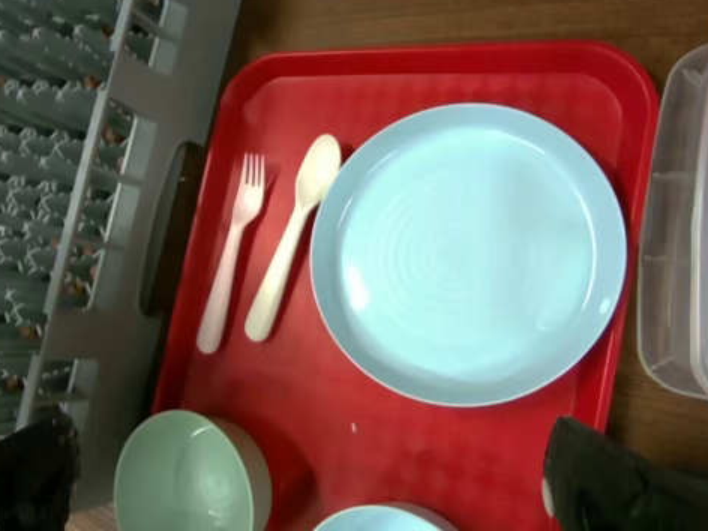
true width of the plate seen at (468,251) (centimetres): 18.4
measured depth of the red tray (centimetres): 32.0
